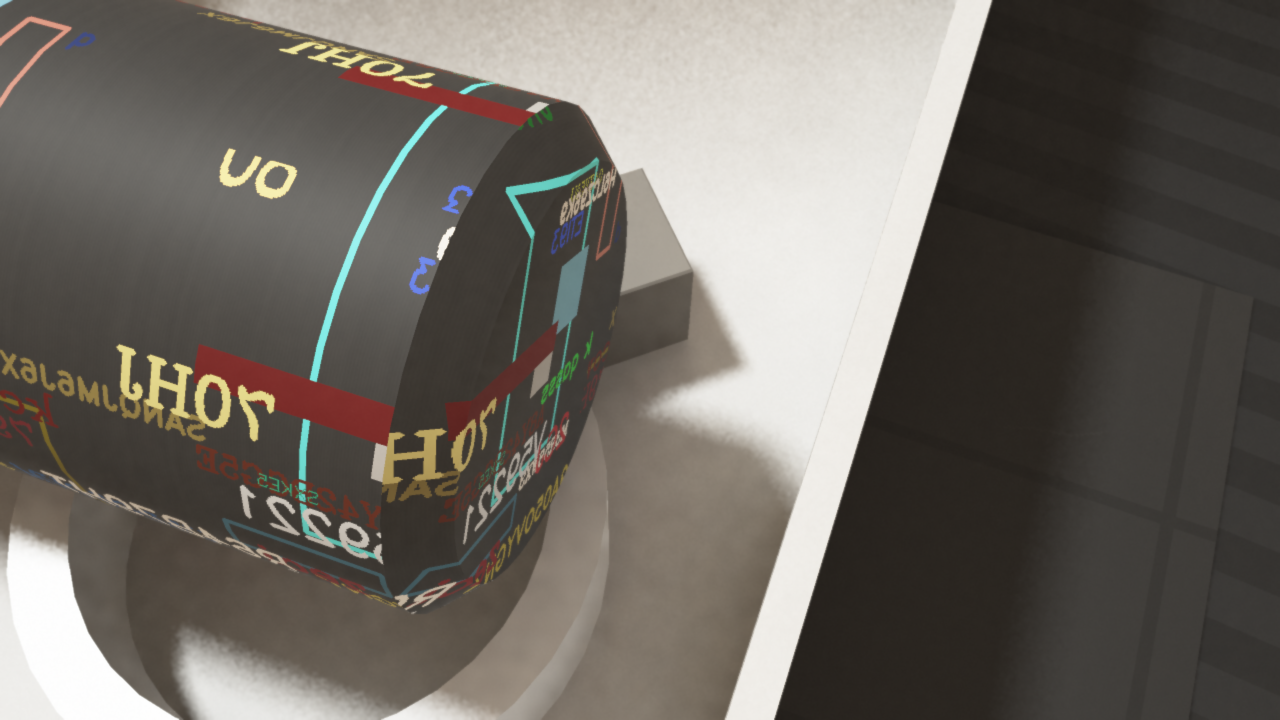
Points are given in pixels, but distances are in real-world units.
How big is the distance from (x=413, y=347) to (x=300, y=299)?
1.4 cm

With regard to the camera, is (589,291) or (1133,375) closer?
(589,291)

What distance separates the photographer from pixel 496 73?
26.1cm

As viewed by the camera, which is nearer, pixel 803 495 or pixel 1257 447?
pixel 803 495

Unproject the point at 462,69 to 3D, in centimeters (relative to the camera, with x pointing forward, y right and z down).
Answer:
(26.2, -3.9, -6.5)

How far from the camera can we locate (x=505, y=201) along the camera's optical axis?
0.426 ft

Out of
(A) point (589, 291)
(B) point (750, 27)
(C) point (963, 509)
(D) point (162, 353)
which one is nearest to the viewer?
(D) point (162, 353)

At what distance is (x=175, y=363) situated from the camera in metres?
0.129

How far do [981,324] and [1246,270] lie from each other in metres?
0.058

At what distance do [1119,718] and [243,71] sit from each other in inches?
6.67

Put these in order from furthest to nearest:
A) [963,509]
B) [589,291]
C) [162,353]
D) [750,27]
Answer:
[750,27]
[963,509]
[589,291]
[162,353]

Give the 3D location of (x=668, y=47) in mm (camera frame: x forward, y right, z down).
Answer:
(265, 6, -70)

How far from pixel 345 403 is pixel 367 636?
0.089 meters

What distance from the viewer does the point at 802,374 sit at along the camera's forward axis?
22.6cm

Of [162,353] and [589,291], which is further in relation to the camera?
[589,291]

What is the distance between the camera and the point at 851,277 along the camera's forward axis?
9.31 inches

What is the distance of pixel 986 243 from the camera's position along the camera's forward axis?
24.4 cm

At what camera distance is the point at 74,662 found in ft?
0.574

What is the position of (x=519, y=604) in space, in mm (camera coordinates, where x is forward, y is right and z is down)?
(179, -18, 37)

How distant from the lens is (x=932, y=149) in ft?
0.528

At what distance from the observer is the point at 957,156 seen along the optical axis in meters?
0.256

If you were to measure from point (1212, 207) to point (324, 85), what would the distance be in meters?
0.194

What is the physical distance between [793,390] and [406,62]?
104mm
